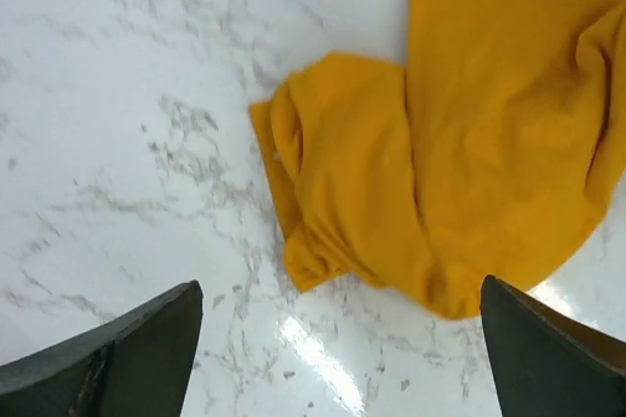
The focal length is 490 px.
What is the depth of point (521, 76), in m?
0.424
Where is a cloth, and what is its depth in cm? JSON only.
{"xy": [446, 170], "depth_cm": 38.6}
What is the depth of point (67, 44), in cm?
44.7
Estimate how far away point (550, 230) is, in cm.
39.4
